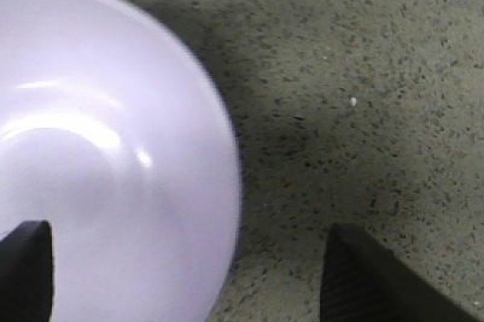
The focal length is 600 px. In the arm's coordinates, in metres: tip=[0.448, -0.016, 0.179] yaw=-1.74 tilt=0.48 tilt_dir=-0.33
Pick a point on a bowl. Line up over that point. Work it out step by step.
Bowl: pixel (6, 103)
Going straight down, the gripper lands at: (166, 229)
Gap right in the picture: about -0.059 m
Gap up in the picture: about 0.045 m
Picture right, in the arm's axes = (cos(yaw), sin(yaw)) = (cos(-1.74), sin(-1.74)) = (-0.168, -0.986)
Picture up, in the arm's axes = (-sin(yaw), cos(yaw)) = (0.986, -0.168)
Move = gap right * picture right + gap up * picture up = -0.059 * (-0.168, -0.986) + 0.045 * (0.986, -0.168) = (0.054, 0.051) m
Target = tip + move = (0.448, -0.016) + (0.054, 0.051) = (0.502, 0.035) m
Distance to move = sqrt(0.054^2 + 0.051^2) = 0.074 m
Lined up before the move (within 0.02 m)? 0.074 >= 0.02, so no
